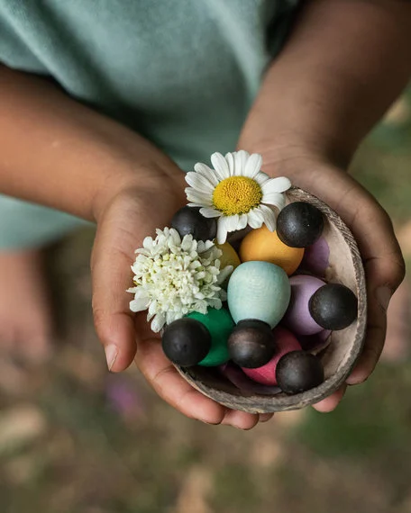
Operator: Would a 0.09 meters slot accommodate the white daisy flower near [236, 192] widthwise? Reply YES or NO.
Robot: YES
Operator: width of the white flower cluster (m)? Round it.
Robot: 0.04 meters
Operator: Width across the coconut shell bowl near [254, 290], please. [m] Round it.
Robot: 0.11 meters
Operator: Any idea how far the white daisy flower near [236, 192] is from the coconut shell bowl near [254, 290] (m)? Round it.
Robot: 0.04 meters
